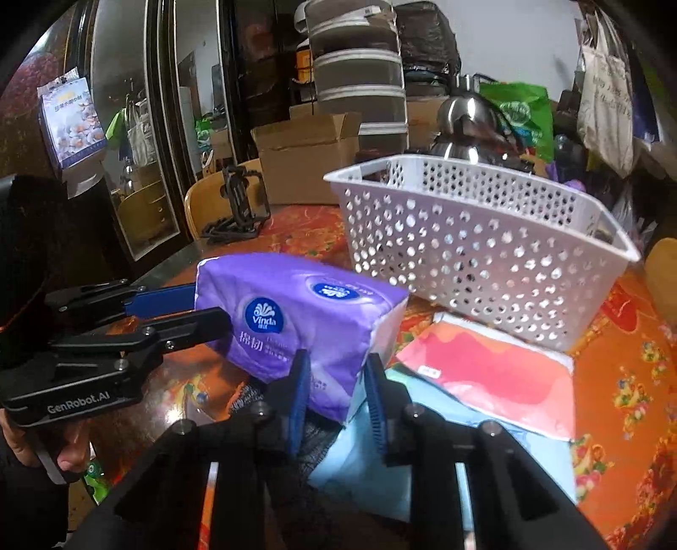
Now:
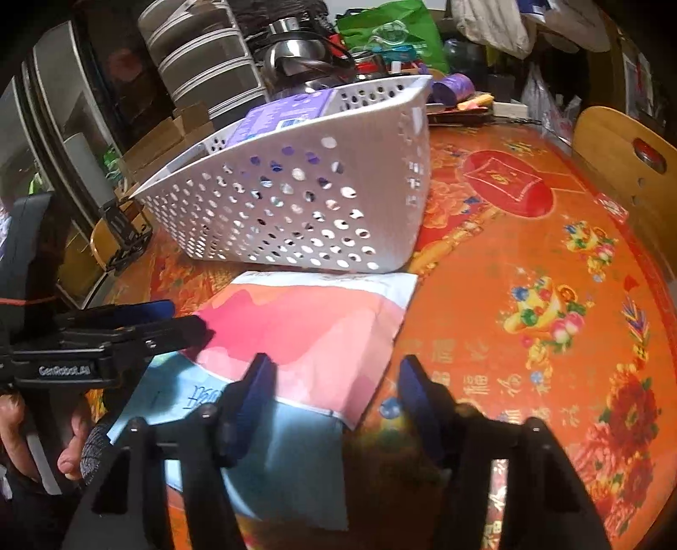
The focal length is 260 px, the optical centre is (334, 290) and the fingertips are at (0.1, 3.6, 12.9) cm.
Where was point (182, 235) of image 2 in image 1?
[366, 245]
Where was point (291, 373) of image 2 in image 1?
[539, 413]
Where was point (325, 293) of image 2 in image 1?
[536, 357]
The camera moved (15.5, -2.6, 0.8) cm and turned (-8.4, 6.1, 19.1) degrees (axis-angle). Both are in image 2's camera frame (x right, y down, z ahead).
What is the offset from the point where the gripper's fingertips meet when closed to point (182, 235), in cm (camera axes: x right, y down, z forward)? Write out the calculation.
In image 1: (366, 245)
Lens distortion: too large to triangulate
Depth ~ 23.6 cm
Right of the camera ~ -16.1 cm
Down from the camera ~ -5.9 cm
From the fingertips = (right, down, depth) - fingertips = (-16.1, -5.9, 23.6) - (0.1, 3.6, 12.9) = (-16.2, -9.5, 10.7) cm
Is that point where the fingertips would close? no
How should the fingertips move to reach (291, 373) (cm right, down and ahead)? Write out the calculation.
In image 1: (539, 413)
Lens distortion: too large to triangulate
Depth ~ 12.1 cm
Right of the camera ~ -2.1 cm
Down from the camera ~ 4.0 cm
From the fingertips = (right, down, depth) - fingertips = (-2.1, 4.0, 12.1) - (0.1, 3.6, 12.9) = (-2.2, 0.4, -0.8) cm
Is that point where the fingertips would close? maybe
